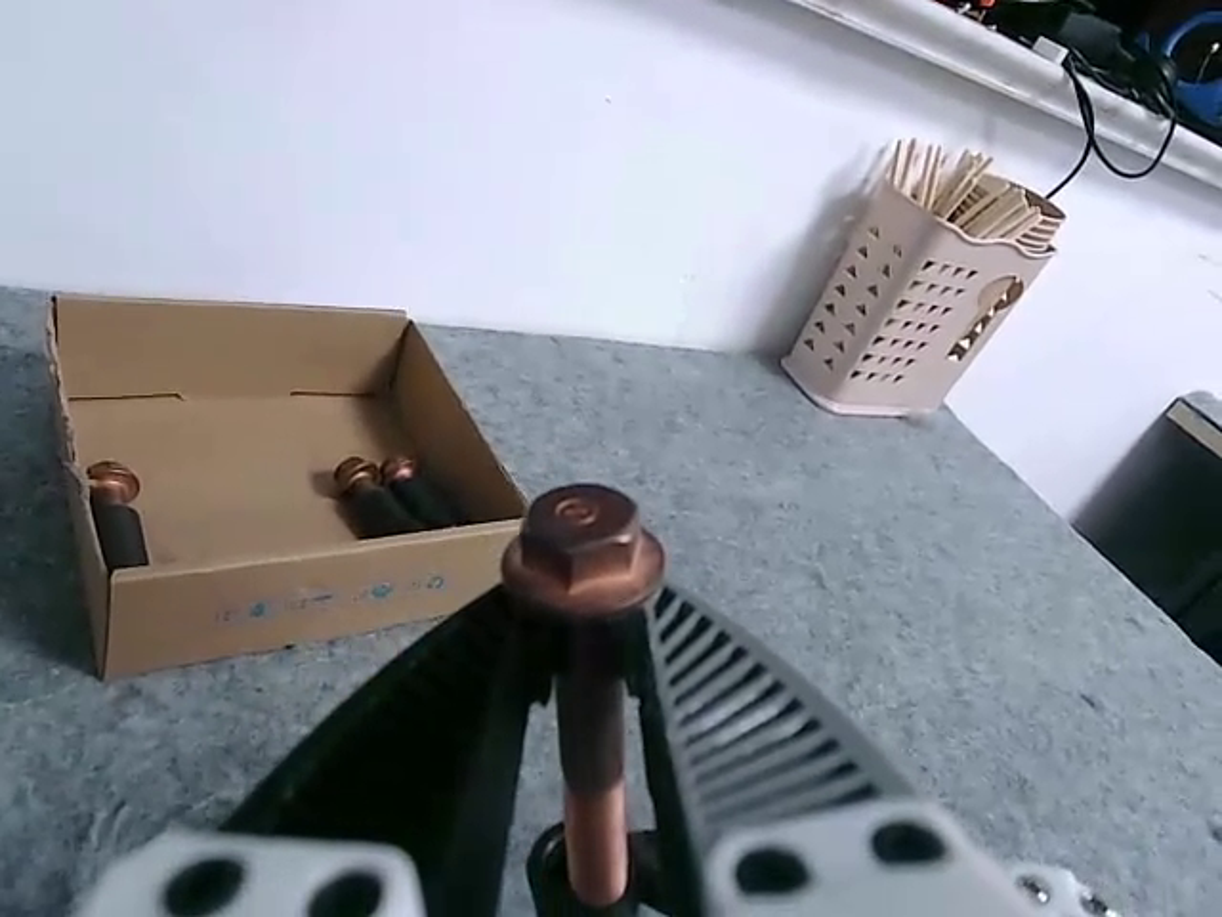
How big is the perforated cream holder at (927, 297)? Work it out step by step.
True span ~ 19.3 cm
Edges: (830, 409), (991, 172)
Span in pixels = sqrt((991 - 830)**2 + (409 - 172)**2) = 287 px
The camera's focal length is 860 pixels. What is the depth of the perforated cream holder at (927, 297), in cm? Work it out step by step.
Distance = focal length * true span / span in pixels = 860 * 19.3 / 287 = 57.8 cm
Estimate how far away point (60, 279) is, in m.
0.413
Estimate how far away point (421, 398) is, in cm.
40.7
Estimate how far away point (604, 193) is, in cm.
51.3
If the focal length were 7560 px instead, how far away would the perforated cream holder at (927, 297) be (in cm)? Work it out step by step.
Distance = focal length * true span / span in pixels = 7560 * 19.3 / 287 = 508.4 cm
